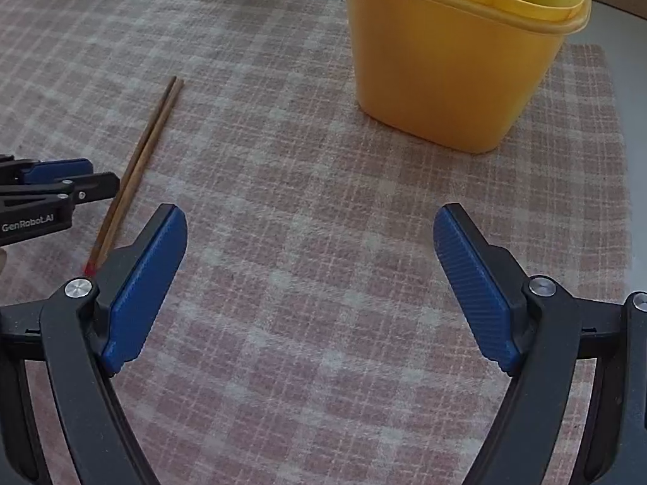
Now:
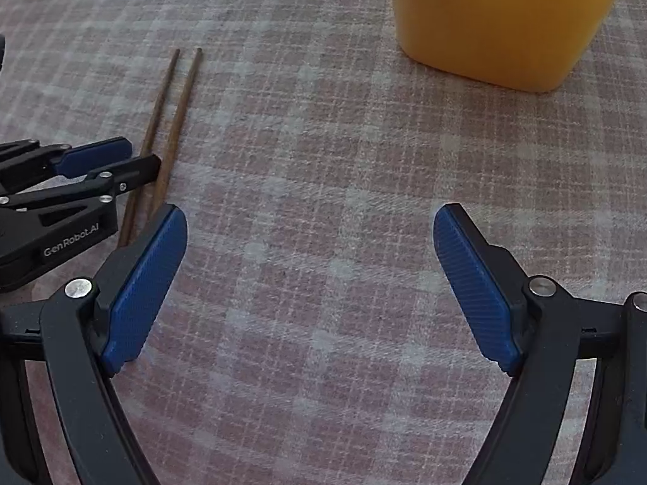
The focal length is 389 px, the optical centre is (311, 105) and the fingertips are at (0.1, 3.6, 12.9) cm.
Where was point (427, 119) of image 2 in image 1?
[370, 165]
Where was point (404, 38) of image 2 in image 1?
[362, 95]
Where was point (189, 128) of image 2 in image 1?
[170, 146]
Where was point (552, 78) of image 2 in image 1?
[484, 143]
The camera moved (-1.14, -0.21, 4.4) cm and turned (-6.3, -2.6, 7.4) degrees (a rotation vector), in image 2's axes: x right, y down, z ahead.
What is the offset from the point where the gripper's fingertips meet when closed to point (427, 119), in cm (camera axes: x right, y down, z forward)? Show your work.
In image 1: (370, 165)
Lens distortion: small
Without the rotation = (370, 165) rotated by (6.3, 2.6, -7.4) degrees = (392, 113)
Parallax in x = 392 - 427 = -35 px
Pixels from centre = 392 - 311 = 81 px
Depth = (focal length × move right - pixels from centre × move ahead) / parallax = (389 × (-1.14) - 81 × 4.4) / (-35) = (-443.46 - 356.4) / (-35) = -799.86 / (-35) = 22.9 cm
Right of the camera ≈ 7.0 cm
Down from the camera ≈ 0.9 cm
Offset = (right, down, depth) - fingertips = (7.0, 0.9, 22.9) - (0.1, 3.6, 12.9) = (6.9, -2.7, 10.0) cm
Would closing now pinch that exact spot? no
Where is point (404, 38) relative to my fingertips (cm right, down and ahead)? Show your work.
In image 1: (362, 95)
Lens distortion: too large to triangulate
Estimated depth ≈ 23.1 cm
Right of the camera ≈ 5.7 cm
Down from the camera ≈ -4.1 cm
Offset = (right, down, depth) - fingertips = (5.7, -4.1, 23.1) - (0.1, 3.6, 12.9) = (5.6, -7.7, 10.2) cm
Would closing now pinch that exact spot? no
